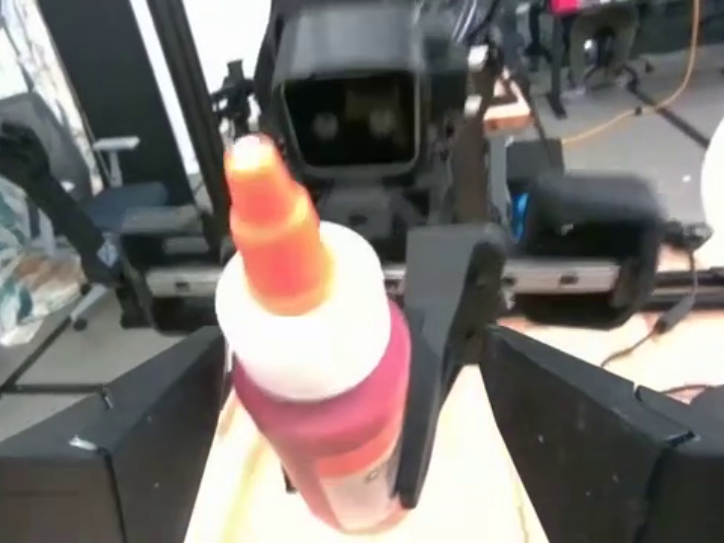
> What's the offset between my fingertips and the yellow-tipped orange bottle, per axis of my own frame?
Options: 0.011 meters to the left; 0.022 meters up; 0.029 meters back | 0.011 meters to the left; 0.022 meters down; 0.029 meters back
0.011 meters to the left; 0.022 meters up; 0.029 meters back
